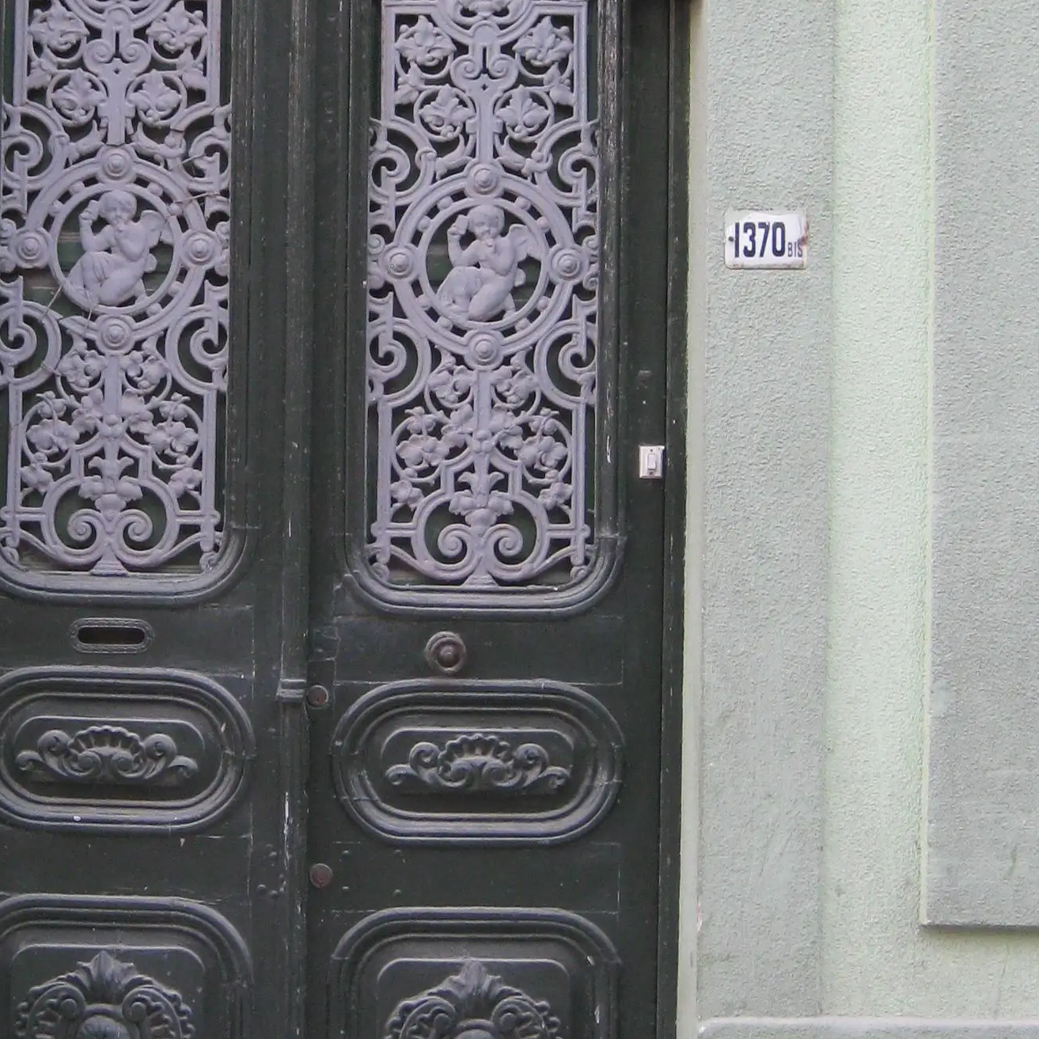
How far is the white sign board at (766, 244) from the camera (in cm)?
414.8
